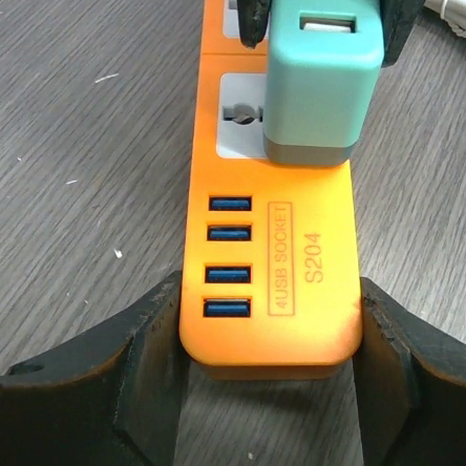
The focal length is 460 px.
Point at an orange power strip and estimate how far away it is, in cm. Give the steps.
Position in the image: (272, 272)
Edge pixels: (190, 178), (351, 178)
Size in the image = 351 - 190 = 161 px
True size ~ 4.7 cm
Distance = focal length * true size / size in the image = 460 * 4.7 / 161 = 13.4 cm
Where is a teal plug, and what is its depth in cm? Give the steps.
Position in the image: (324, 36)
Edge pixels: (267, 66), (378, 74)
Size in the image = sqrt((378 - 267)**2 + (74 - 66)**2) = 111 px
True size ~ 2.5 cm
Distance = focal length * true size / size in the image = 460 * 2.5 / 111 = 10.4 cm
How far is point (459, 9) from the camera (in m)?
0.198
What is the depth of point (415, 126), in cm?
19.1
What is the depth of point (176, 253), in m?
0.156
